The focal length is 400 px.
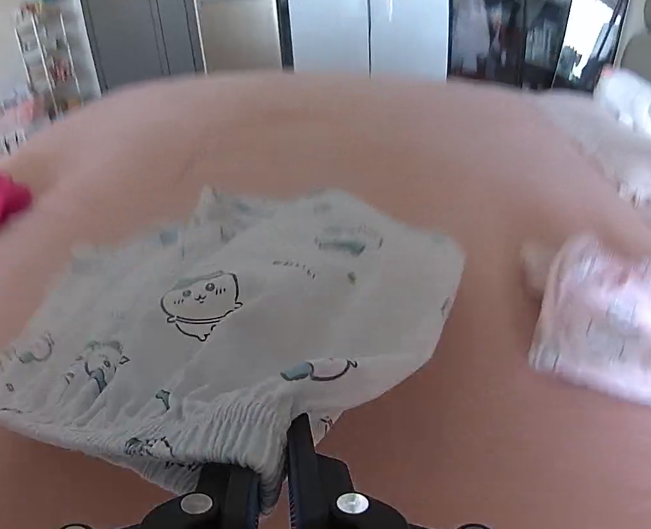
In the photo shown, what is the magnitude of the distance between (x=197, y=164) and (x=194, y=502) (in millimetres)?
601

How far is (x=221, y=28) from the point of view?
1823mm

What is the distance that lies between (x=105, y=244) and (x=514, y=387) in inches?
18.04

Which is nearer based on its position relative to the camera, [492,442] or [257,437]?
[257,437]

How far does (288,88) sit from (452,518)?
39.90 inches

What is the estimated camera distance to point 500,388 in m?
0.270

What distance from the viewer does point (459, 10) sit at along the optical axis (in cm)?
158.8

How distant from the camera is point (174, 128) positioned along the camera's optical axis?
78.0 centimetres

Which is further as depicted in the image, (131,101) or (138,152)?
(131,101)

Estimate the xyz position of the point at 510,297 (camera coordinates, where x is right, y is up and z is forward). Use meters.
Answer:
(0.178, -0.026, 0.352)

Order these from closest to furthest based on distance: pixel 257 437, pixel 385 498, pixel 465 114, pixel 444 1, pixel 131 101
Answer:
pixel 257 437, pixel 385 498, pixel 465 114, pixel 131 101, pixel 444 1

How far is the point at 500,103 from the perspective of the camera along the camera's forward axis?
0.960 m

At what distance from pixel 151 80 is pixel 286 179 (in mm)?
2496

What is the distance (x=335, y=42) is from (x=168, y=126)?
4.341ft

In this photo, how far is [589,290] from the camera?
311 mm

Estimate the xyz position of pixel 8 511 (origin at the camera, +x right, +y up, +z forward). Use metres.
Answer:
(-0.222, -0.168, 0.171)

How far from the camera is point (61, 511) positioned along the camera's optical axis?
18.1 cm

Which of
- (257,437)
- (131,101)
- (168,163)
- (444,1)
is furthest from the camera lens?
(444,1)

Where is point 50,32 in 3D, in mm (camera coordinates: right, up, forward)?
(-1610, 1547, 1729)

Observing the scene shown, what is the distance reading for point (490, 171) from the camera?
58.2cm

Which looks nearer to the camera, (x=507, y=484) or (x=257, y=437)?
(x=257, y=437)

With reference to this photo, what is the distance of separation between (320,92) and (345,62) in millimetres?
1071

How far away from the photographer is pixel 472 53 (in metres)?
1.718
